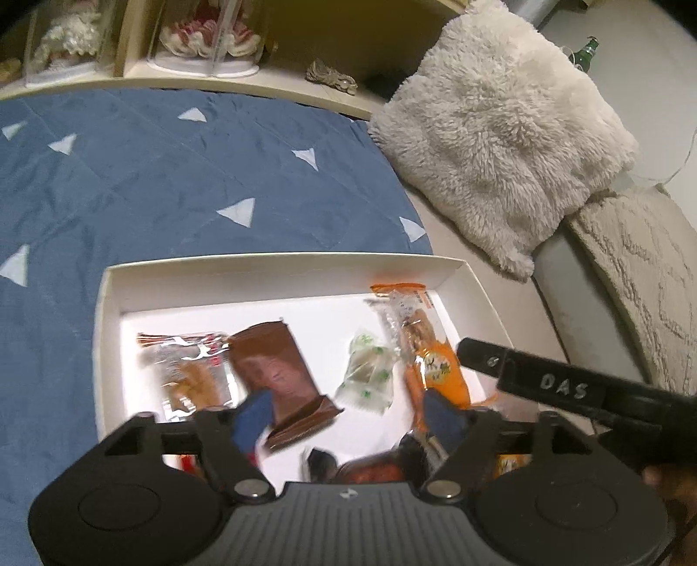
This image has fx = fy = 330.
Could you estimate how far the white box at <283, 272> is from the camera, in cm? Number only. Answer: 24.1
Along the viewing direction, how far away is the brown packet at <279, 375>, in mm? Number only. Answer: 217
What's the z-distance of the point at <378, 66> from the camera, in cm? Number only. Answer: 62.3
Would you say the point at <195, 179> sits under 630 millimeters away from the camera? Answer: Yep.
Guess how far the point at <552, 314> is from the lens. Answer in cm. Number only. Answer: 51.1
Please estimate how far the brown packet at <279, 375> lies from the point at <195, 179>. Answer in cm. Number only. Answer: 21.5
